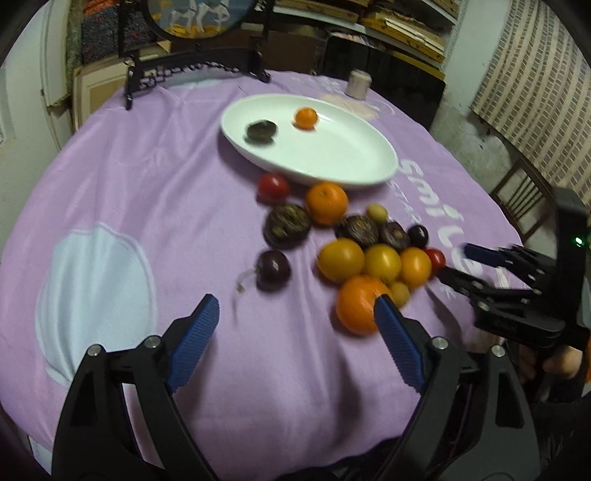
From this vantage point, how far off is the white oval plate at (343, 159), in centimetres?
30.4 cm
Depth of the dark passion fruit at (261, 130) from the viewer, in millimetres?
263 mm
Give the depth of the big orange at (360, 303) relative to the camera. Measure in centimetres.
14.2 cm
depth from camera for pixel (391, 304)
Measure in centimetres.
9.9 cm
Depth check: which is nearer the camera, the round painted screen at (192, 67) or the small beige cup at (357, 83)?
the round painted screen
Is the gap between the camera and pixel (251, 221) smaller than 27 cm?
yes
